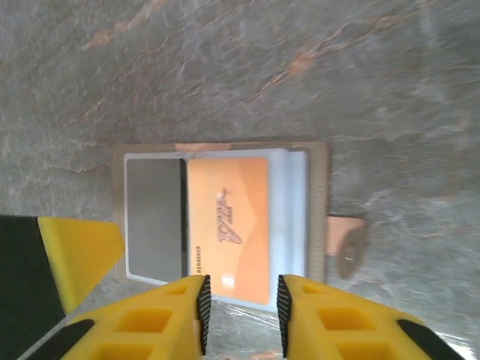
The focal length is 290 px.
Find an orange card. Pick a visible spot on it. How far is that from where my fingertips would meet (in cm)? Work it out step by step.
Where the fingertips would meet: pixel (244, 287), depth ~ 9.3 cm
Orange card: pixel (227, 225), depth ~ 17.9 cm
Forward = object depth - fingertip depth = 17.9 - 9.3 = 8.6 cm
Right of the fingertips ~ -1.0 cm
Down from the fingertips ~ -0.6 cm
Total distance = sqrt(forward**2 + right**2 + down**2) = sqrt(8.6**2 + (-1.0)**2 + (-0.6)**2) = 8.7 cm
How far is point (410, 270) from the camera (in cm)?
14.6
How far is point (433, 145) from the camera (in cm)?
13.9
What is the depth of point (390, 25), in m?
0.144
